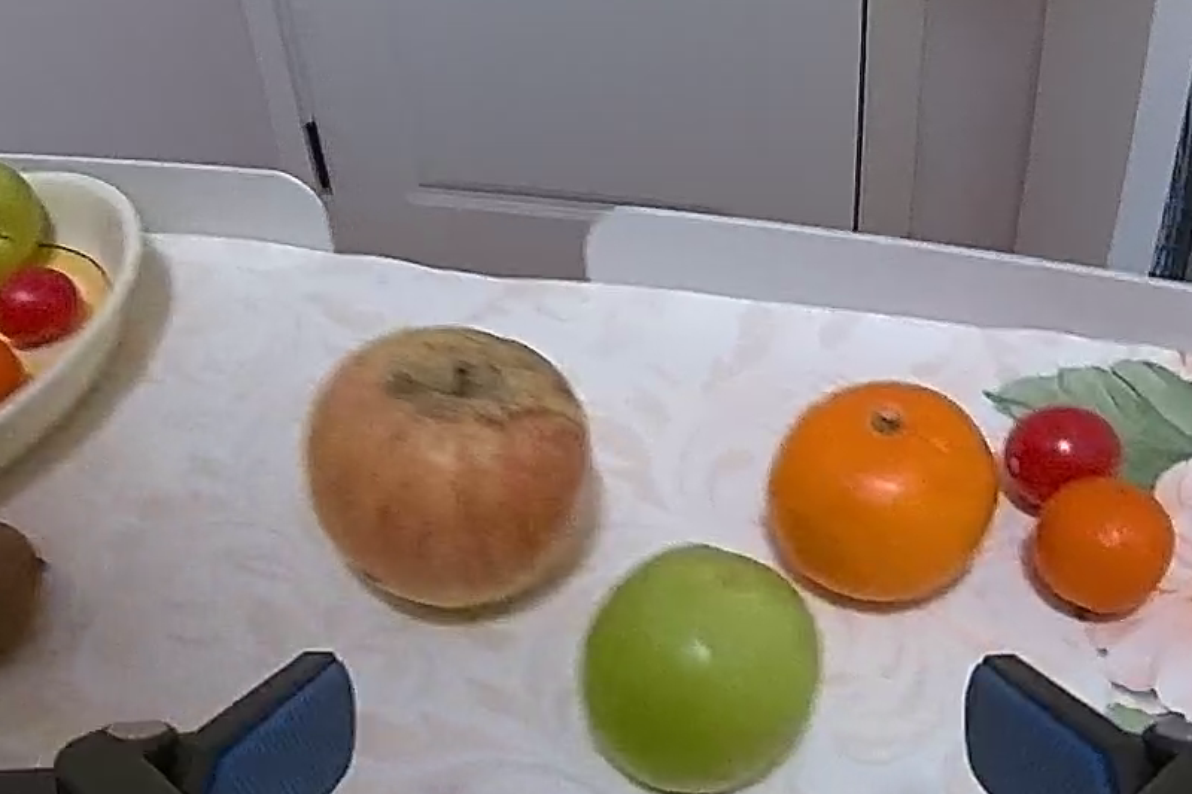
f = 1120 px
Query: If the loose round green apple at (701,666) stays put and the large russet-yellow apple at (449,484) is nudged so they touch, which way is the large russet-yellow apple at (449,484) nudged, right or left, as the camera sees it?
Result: Right
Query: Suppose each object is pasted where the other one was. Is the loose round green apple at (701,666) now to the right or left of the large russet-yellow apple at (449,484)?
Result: Left
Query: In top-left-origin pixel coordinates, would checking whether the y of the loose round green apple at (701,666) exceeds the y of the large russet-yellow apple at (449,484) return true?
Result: Yes
